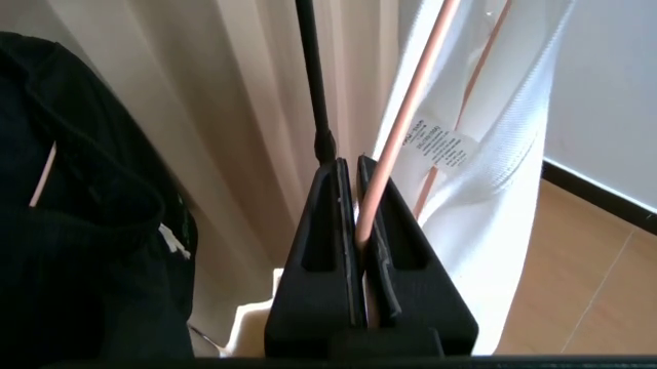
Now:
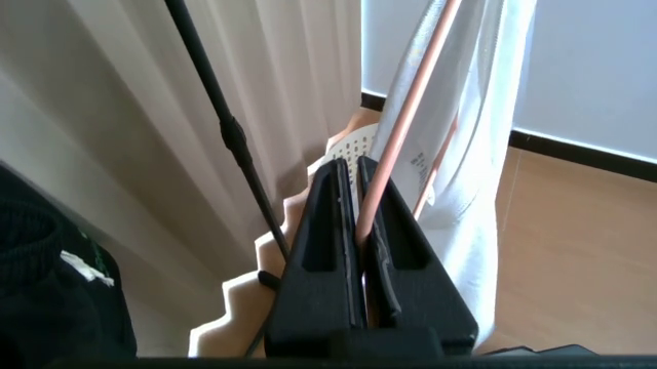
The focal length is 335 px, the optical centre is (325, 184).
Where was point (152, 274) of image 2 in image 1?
[219, 247]
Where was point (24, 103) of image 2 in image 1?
[161, 80]
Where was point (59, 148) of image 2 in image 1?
[176, 122]
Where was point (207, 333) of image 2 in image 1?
[252, 313]
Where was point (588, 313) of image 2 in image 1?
out of view
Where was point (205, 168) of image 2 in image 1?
[289, 164]
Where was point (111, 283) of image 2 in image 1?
[188, 256]
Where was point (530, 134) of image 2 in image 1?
[650, 212]
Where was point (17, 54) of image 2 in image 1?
[168, 40]
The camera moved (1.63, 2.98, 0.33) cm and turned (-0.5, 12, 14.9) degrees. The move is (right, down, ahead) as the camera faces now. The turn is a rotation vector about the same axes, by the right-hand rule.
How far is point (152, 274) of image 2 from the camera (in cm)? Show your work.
Same point in image 1: (219, 247)
Lens distortion: small
With the camera's turn undone = (219, 247) rotated by (0.5, -12, -14.9) degrees = (158, 286)
Disparity in y = 286 − 274 = 12 px
Pixels from centre = 286 − 184 = 102 px
Depth = (focal length × move down − pixels from centre × move ahead) ÷ disparity = (335 × 2.98 − 102 × 0.33) ÷ 12 = (998.3 − 33.66) ÷ 12 = 964.64 ÷ 12 = 80.4 cm
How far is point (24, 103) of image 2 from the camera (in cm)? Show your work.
Same point in image 1: (161, 80)
Lens distortion: small
With the camera's turn undone = (161, 80) rotated by (0.5, -12, -14.9) degrees = (36, 124)
Disparity in y = 124 − 103 = 21 px
Pixels from centre = 124 − 184 = -60 px
Depth = (focal length × move down − pixels from centre × move ahead) ÷ disparity = (335 × 2.98 − (-60) × 0.33) ÷ 21 = (998.3 − (-19.8)) ÷ 21 = 1018.1 ÷ 21 = 48.5 cm
